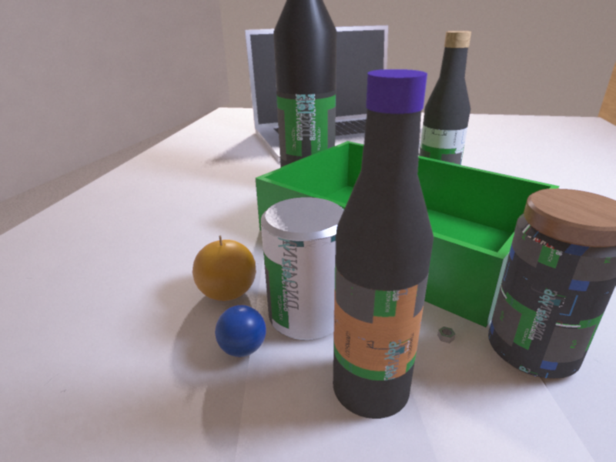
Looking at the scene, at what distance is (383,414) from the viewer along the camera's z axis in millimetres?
292

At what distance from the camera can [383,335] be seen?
255 millimetres

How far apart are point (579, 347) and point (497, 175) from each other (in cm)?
25.9

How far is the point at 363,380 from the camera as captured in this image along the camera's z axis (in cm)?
27.7

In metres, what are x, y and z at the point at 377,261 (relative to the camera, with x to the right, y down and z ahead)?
(0.039, 0.017, 0.229)

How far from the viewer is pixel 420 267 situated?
0.781 ft

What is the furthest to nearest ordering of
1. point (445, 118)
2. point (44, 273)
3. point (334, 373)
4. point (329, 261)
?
point (445, 118) > point (44, 273) > point (329, 261) > point (334, 373)

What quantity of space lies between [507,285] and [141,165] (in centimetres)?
68.4

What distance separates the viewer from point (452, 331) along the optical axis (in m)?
0.361

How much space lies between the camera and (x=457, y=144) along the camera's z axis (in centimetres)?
54.8

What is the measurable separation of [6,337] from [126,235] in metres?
0.194

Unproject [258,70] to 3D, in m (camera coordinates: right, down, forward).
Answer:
(-0.112, -0.361, 0.915)

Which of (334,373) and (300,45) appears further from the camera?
(300,45)

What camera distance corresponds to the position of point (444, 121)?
1.749 ft

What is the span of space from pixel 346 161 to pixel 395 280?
43.3cm

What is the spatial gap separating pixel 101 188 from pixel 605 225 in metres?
0.689

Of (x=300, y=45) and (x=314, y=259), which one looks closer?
(x=314, y=259)

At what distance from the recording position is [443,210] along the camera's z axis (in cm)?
57.1

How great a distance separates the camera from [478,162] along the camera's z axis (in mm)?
762

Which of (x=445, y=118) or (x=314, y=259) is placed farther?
(x=445, y=118)

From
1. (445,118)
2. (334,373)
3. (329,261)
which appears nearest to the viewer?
(334,373)

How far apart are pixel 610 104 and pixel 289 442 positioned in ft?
3.736

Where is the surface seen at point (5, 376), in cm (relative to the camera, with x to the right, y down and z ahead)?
(-24.8, 12.0, 33.4)
